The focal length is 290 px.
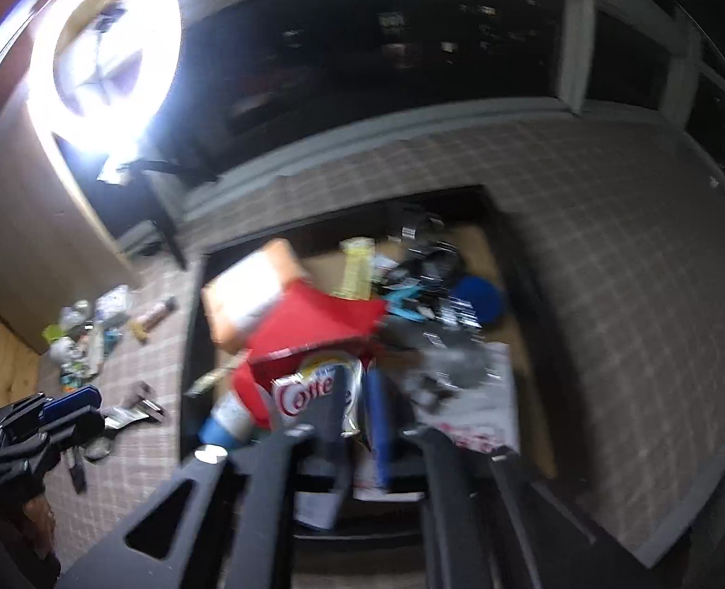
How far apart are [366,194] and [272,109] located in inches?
10.44

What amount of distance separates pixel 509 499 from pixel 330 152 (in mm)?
513

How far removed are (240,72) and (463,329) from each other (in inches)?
20.42

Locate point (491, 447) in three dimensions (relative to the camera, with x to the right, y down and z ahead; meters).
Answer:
(0.096, 0.112, 0.174)

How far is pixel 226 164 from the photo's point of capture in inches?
18.77

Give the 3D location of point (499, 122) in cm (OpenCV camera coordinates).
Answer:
(26.9, -33.9, 44.4)

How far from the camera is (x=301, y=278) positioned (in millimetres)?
269

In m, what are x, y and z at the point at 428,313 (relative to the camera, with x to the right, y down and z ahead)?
(0.057, 0.016, 0.241)

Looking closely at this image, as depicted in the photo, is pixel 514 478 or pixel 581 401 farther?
pixel 581 401

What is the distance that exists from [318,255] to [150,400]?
292mm

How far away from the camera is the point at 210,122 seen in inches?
16.24

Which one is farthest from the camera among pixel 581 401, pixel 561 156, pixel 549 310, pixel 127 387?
pixel 561 156

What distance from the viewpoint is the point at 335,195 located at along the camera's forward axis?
1.283ft

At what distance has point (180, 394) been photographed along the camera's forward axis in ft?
0.749

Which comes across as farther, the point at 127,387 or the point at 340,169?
the point at 340,169

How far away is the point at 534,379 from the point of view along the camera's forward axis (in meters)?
0.221

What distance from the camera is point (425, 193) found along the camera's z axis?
0.971 ft

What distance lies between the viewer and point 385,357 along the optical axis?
219mm

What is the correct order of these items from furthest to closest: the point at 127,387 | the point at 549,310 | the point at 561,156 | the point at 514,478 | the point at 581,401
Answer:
the point at 561,156
the point at 127,387
the point at 549,310
the point at 581,401
the point at 514,478

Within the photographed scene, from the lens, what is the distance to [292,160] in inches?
18.33

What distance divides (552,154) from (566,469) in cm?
47.6

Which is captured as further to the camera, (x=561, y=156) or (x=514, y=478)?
(x=561, y=156)

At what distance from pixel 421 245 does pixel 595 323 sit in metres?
0.214
